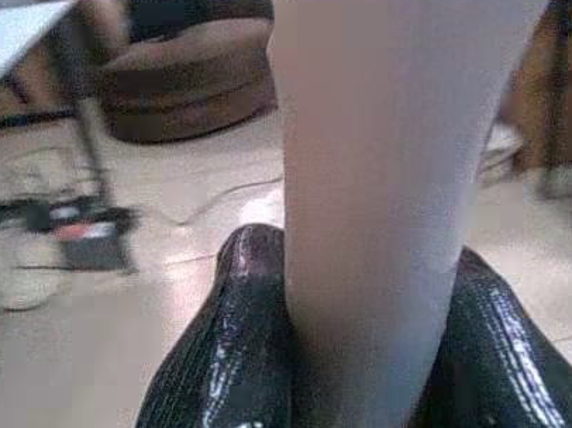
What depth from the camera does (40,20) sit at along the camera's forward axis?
0.96 meters

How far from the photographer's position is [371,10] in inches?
2.66

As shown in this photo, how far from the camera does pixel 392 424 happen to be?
0.07 meters

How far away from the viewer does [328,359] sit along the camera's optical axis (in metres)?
0.07

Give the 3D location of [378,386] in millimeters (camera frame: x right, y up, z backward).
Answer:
(11, -21, -69)

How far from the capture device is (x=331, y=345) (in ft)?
0.21

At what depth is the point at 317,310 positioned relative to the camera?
6.4cm

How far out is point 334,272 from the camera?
60 mm

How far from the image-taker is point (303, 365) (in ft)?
0.22

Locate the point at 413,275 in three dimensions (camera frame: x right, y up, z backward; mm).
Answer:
(13, -6, -60)

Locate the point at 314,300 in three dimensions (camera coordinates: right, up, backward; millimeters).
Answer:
(3, -10, -64)

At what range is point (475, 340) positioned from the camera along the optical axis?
0.07 m
